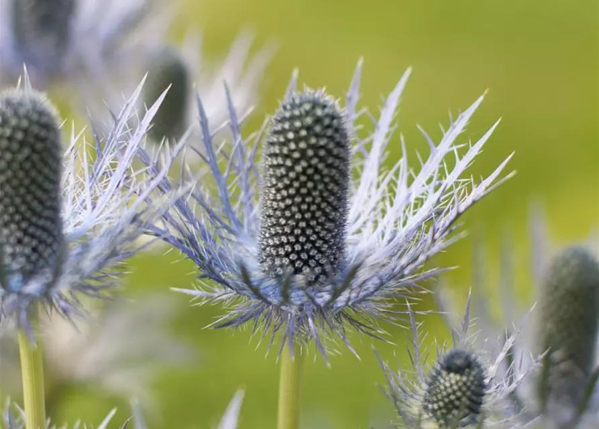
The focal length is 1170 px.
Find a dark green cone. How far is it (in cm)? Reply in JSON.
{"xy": [305, 188], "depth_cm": 21.7}
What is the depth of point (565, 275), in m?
0.283
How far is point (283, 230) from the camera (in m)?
0.223
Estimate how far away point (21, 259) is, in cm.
19.6
